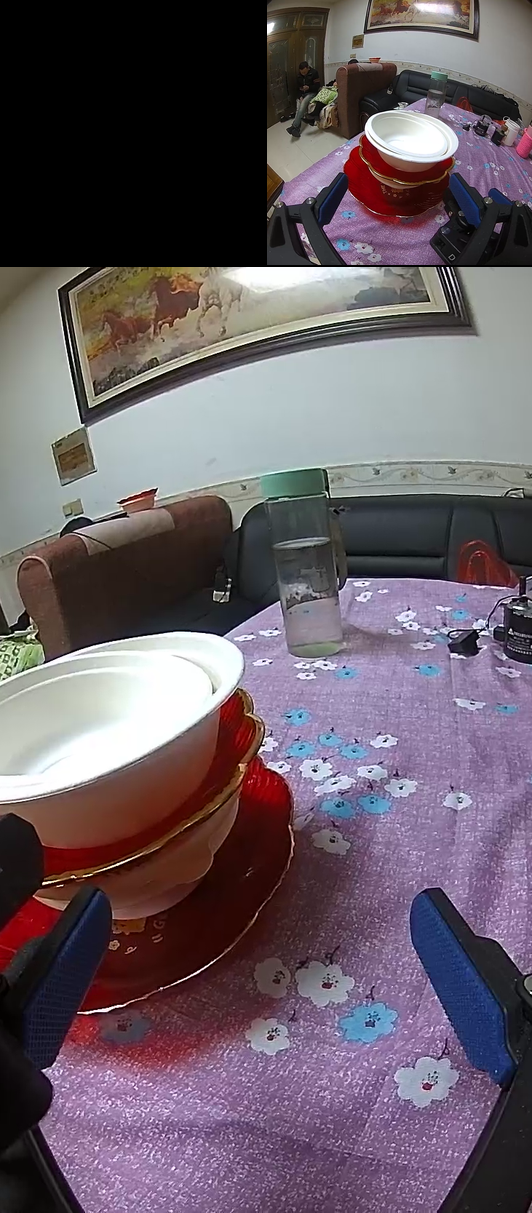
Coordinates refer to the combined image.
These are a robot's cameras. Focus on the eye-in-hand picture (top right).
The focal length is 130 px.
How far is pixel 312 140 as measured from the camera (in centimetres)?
142.9

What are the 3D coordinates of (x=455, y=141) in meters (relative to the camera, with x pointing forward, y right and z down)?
(0.185, 0.089, 0.013)

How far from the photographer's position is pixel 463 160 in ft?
1.07

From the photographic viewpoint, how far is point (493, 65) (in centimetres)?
116.9

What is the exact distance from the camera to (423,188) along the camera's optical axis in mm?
230

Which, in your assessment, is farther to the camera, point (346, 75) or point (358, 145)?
point (346, 75)

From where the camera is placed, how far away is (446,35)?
1277 mm

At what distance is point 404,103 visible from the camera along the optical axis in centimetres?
157.7

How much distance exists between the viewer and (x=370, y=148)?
0.20 m

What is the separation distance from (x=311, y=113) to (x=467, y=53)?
2.30m

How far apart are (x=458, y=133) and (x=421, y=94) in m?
1.21

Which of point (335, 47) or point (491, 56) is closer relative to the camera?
point (491, 56)

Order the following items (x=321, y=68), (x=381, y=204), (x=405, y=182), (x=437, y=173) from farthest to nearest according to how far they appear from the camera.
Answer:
1. (x=321, y=68)
2. (x=381, y=204)
3. (x=437, y=173)
4. (x=405, y=182)

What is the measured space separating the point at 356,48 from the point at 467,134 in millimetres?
2511

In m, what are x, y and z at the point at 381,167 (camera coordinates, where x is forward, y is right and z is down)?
(0.175, -0.026, 0.051)

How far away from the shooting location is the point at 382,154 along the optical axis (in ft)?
0.58

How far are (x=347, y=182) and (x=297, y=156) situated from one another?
160.7cm
